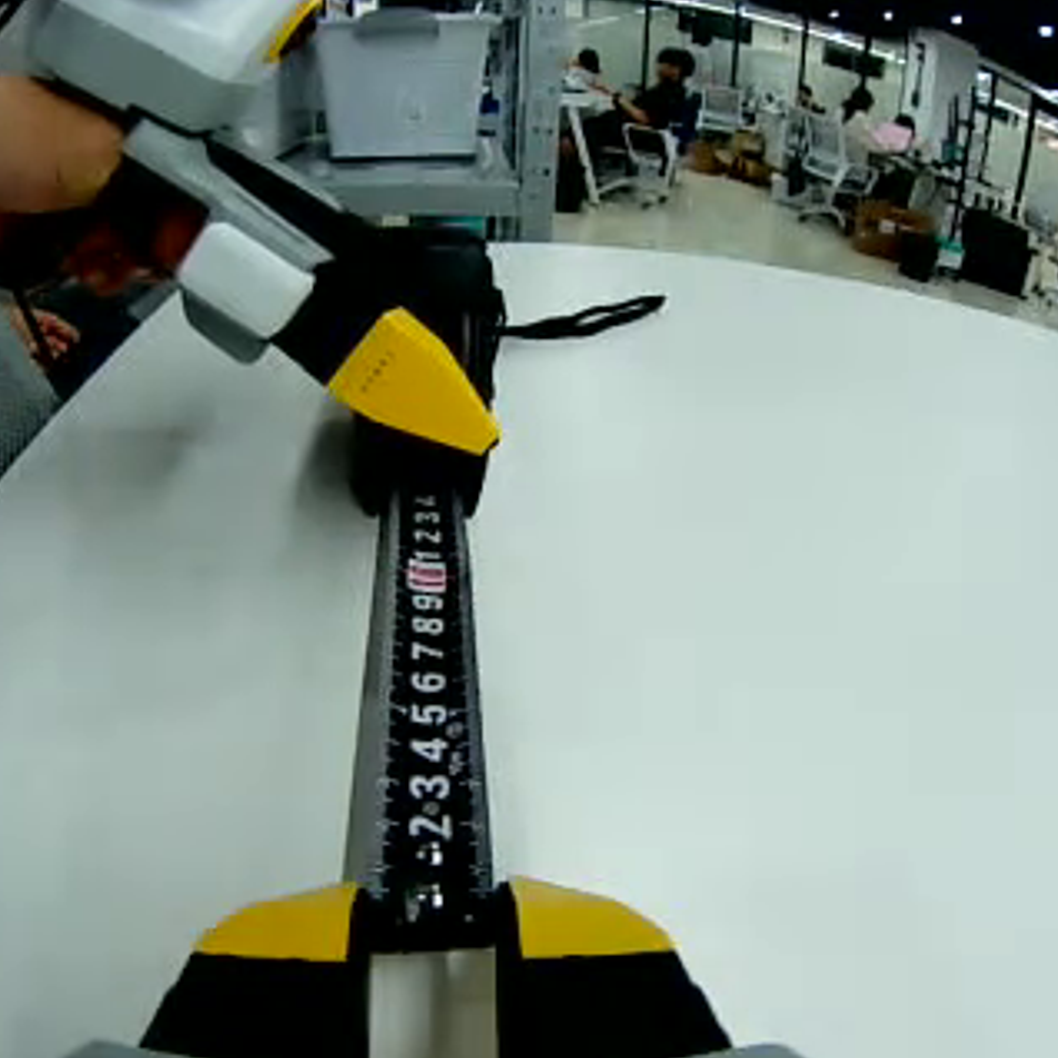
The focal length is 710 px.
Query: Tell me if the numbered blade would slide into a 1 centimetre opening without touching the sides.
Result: No.
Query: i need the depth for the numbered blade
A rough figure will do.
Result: 12 centimetres.
